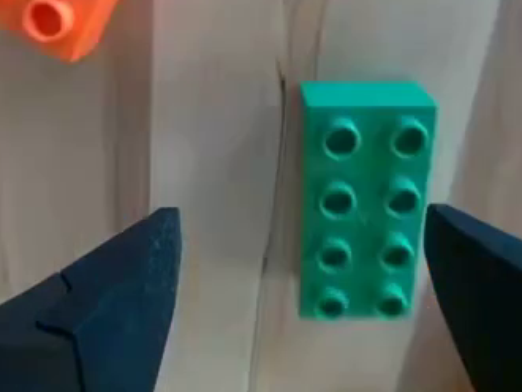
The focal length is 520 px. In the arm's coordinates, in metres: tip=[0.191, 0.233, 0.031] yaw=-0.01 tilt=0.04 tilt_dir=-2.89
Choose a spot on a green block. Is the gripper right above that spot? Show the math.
Green block: pixel (366, 220)
Spot straight below the gripper: (305, 180)
Gap right in the picture: about 0.016 m
Gap up in the picture: about -0.012 m
Picture right, in the arm's axes = (cos(yaw), sin(yaw)) = (cos(-0.01), sin(-0.01)) = (1.000, -0.010)
Picture up, in the arm's axes = (-sin(yaw), cos(yaw)) = (0.010, 1.000)
Move = gap right * picture right + gap up * picture up = 0.016 * (1.000, -0.010) + (-0.012) * (0.010, 1.000) = (0.016, -0.012) m
Goal = tip + move = (0.191, 0.233) + (0.016, -0.012) = (0.207, 0.221) m
Distance to move = sqrt(0.016^2 + (-0.012)^2) = 0.02000 m
Lined up (within 0.02 m)? 0.02000 >= 0.02, so no
